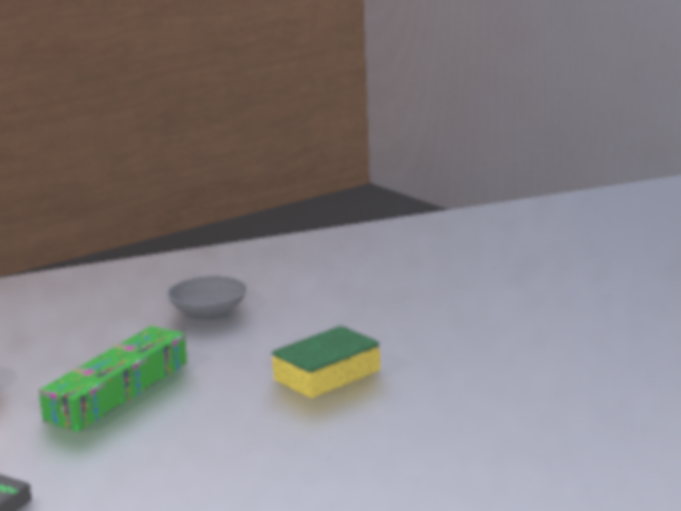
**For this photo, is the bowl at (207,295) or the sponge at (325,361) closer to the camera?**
the sponge

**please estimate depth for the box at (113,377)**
1.31 meters

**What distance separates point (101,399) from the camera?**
1.29 meters

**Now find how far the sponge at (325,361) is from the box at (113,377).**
0.22 meters

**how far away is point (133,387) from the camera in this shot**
1.34 meters

